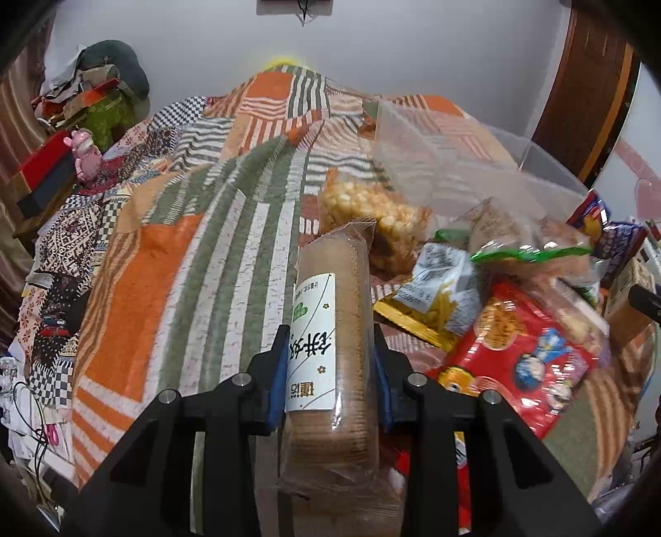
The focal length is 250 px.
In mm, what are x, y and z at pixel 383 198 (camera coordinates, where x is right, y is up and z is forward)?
(36, 47, 167)

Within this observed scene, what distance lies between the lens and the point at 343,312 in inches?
3.96

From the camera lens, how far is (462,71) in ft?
3.925

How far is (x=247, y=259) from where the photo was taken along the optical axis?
18.2cm

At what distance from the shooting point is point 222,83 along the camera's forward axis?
1.116 meters

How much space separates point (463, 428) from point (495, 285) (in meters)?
0.090

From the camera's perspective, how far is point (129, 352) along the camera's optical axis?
145 mm

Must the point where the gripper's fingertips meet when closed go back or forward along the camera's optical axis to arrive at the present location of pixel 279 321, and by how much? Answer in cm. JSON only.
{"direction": "forward", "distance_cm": 2.1}

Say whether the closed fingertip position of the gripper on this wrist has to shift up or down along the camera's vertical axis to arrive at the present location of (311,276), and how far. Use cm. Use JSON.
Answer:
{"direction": "up", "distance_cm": 3.1}

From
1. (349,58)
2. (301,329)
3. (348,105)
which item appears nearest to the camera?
(301,329)

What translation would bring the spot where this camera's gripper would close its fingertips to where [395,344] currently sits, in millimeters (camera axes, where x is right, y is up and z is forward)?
(38, -11, 12)

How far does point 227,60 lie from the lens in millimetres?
1004

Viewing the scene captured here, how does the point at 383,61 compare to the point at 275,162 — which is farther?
the point at 383,61

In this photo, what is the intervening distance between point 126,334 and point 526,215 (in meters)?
0.318

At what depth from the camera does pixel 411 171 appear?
18.3 cm

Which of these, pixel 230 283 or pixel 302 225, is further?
pixel 302 225

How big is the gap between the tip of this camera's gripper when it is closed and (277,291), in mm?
53

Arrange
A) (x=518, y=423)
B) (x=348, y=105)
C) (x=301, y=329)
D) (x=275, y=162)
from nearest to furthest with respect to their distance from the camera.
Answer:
1. (x=518, y=423)
2. (x=301, y=329)
3. (x=275, y=162)
4. (x=348, y=105)

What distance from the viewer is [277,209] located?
222mm

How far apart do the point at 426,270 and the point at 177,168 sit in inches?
16.39

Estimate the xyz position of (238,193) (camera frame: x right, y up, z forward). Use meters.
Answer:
(-0.084, 0.067, 0.211)

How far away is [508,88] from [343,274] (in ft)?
7.546

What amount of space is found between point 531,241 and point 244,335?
0.181m

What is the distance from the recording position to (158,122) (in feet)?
2.214

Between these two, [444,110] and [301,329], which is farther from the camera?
[444,110]

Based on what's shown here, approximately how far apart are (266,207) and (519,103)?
239.5 centimetres

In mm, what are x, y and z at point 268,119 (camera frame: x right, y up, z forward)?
(-147, 343, 504)
